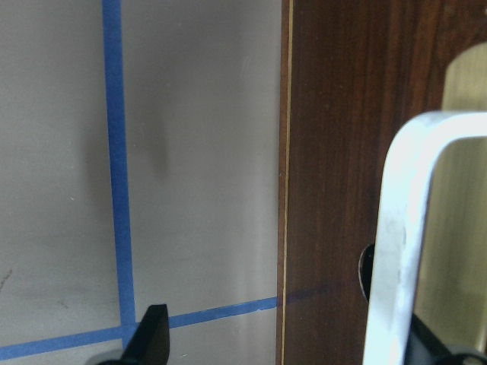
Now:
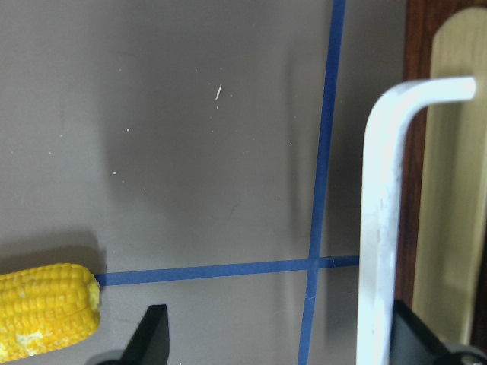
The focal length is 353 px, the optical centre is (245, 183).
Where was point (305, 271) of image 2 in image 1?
[119, 340]
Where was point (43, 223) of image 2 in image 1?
out of view
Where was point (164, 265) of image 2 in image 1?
out of view
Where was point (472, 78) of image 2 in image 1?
moved
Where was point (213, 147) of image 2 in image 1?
out of view
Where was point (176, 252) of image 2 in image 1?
out of view
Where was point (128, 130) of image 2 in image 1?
out of view
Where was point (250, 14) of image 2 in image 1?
out of view
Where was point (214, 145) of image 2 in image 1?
out of view
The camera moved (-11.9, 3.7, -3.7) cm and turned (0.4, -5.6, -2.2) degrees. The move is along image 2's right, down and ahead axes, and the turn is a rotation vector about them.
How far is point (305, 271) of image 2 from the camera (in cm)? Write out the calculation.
In image 1: (119, 340)
Lens distortion: small
Without the rotation = (119, 340) rotated by (-0.4, 5.6, 2.2) degrees = (151, 334)
Disparity in x = 151 - 305 = -154 px
Pixels from centre = 151 - 245 = -94 px
Depth = (focal length * move right - pixels from centre * move ahead) / disparity = (353 * (-11.9) - (-94) * (-3.7)) / (-154) = (-4200.7 - 347.8) / (-154) = -4548.5 / (-154) = 29.5 cm
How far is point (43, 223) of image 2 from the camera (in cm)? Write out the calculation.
In image 1: out of view, so can't triangulate
Depth: about 23.2 cm
